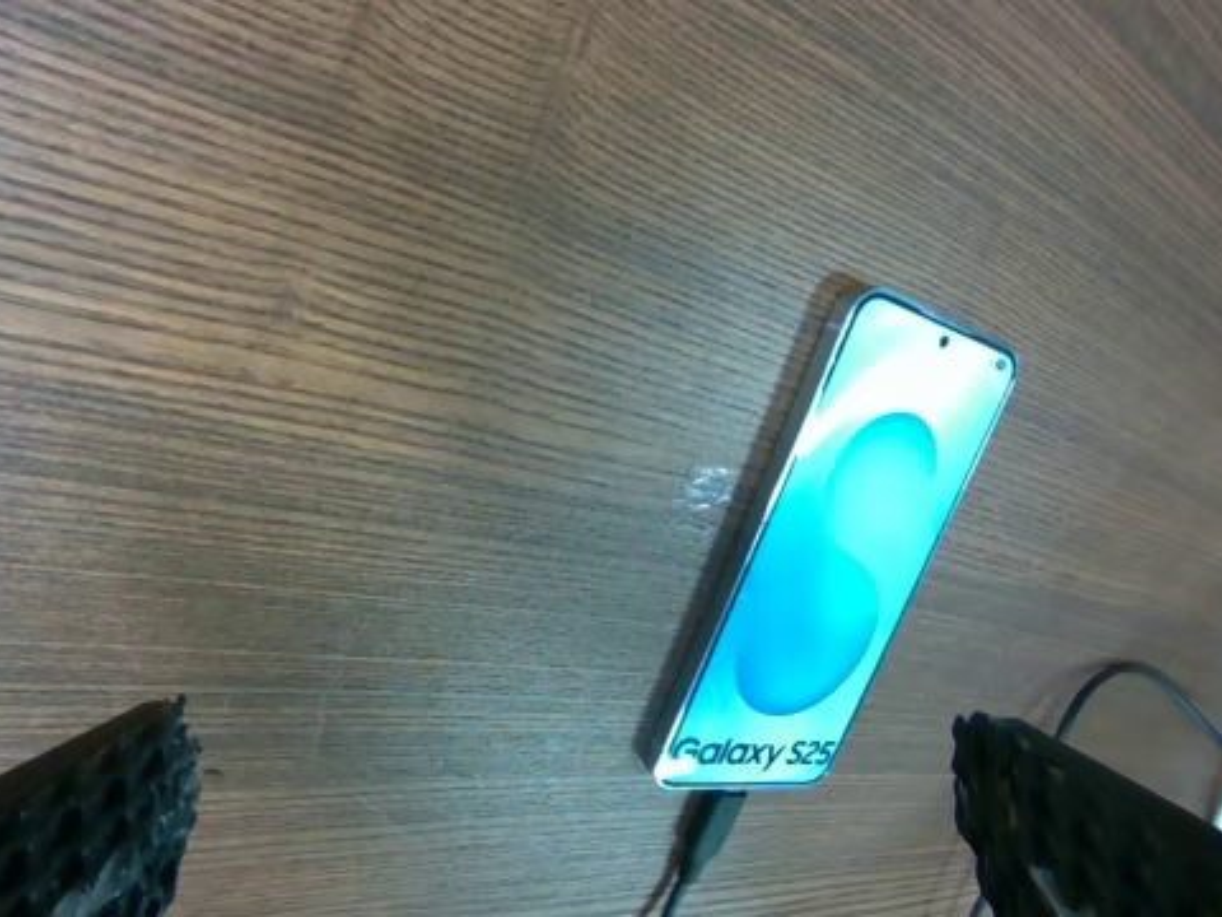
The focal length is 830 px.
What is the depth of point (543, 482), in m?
0.19
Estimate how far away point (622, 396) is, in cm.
18.7
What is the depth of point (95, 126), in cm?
12.6
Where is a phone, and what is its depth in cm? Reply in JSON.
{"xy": [910, 380], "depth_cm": 21.7}
